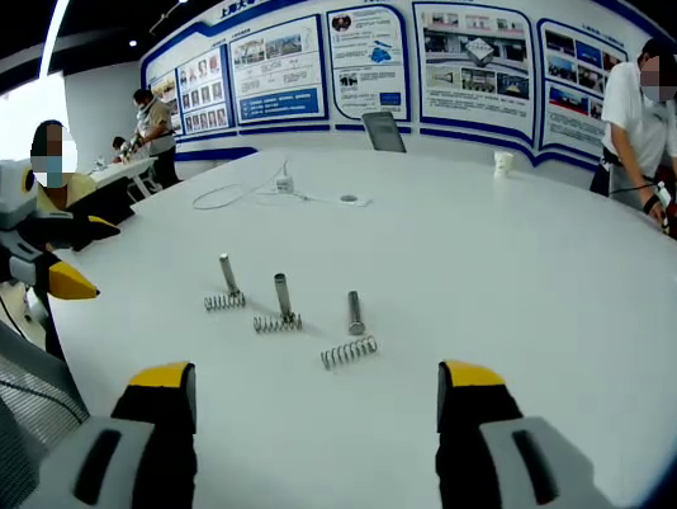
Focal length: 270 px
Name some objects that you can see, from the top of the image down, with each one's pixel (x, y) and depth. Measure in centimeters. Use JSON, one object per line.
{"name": "gray mesh chair", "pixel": [384, 135], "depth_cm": 138.7}
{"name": "white paper cup", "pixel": [503, 160], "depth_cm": 68.7}
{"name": "white charger", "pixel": [284, 183], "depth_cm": 63.4}
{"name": "metal pin", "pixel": [279, 279], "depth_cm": 25.8}
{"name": "metal spring", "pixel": [236, 300], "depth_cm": 31.8}
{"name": "metal spring", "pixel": [271, 324], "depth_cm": 27.5}
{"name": "metal spring", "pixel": [348, 353], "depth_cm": 23.9}

